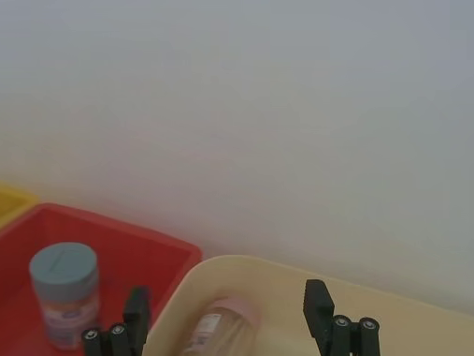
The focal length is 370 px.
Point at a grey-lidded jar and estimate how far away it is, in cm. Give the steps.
Position in the image: (64, 269)
Edge pixels: (39, 298), (97, 292)
Apparent size = √((97 - 39)² + (298 - 292)²) = 58 px
Real size ≈ 4.0 cm
Distance from the camera = focal length · real size / apparent size = 370 · 4.0 / 58 = 25.5 cm
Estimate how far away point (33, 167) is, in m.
0.399
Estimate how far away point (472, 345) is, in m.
0.270
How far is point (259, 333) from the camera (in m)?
0.320
